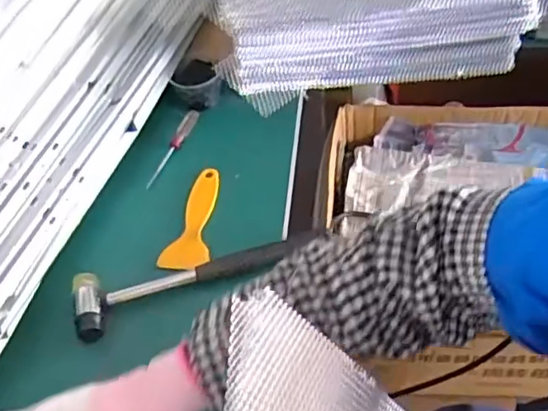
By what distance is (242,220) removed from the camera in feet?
2.549

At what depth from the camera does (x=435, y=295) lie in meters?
0.385

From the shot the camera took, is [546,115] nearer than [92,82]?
No

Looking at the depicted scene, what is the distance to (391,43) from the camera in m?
0.675

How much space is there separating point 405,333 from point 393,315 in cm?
1.6

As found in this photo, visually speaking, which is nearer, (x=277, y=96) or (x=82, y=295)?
(x=82, y=295)

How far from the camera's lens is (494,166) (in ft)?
2.737

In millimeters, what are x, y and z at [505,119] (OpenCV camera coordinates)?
(329, -123, 836)

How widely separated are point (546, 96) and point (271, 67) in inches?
23.15

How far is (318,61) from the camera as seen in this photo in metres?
0.699

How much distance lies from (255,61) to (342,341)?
0.400 metres

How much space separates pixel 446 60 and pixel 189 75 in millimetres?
318

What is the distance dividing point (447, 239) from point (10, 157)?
0.426m

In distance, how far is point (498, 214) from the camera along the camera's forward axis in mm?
365

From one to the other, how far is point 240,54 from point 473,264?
0.420 m

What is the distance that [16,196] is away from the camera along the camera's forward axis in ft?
1.806

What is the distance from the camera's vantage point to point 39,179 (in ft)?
1.877

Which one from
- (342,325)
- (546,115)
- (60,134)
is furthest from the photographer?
(546,115)

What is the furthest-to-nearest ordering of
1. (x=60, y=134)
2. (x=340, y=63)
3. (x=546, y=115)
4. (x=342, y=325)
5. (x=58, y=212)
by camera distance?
(x=546, y=115) > (x=340, y=63) > (x=60, y=134) > (x=58, y=212) > (x=342, y=325)

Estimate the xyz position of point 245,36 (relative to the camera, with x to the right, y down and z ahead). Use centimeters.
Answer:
(-3.2, -18.9, 66.8)

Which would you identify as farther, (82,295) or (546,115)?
(546,115)

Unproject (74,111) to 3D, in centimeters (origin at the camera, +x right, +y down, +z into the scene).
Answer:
(-21.0, -9.9, 63.7)

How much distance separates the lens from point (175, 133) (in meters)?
0.701
